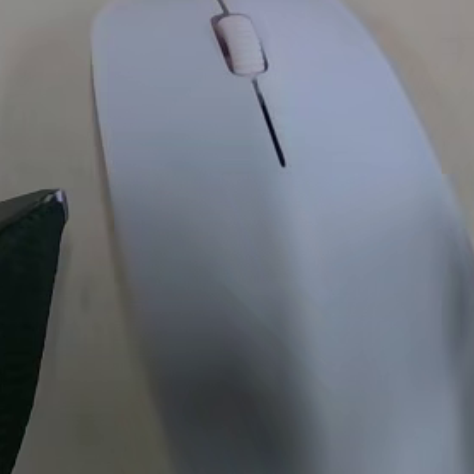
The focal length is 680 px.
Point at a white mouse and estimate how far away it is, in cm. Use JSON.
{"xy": [312, 316], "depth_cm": 9.6}
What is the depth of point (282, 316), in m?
0.096
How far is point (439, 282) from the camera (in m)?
0.104
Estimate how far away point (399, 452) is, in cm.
9.3
